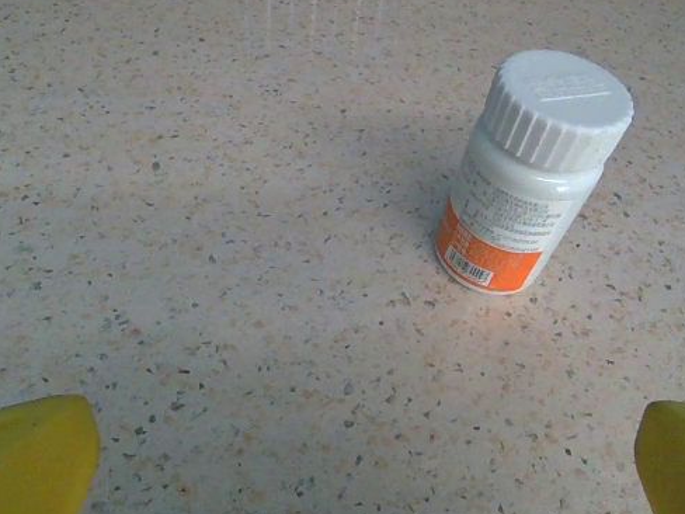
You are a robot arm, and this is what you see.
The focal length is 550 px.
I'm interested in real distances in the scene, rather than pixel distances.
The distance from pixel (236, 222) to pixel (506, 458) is 130mm.
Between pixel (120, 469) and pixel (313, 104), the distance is 186mm.
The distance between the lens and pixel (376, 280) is 209mm.
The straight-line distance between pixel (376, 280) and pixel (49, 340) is 114mm.
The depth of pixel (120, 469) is 159mm.
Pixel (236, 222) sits 221mm from the camera.
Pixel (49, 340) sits 181mm from the camera.
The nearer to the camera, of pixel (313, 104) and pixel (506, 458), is pixel (506, 458).
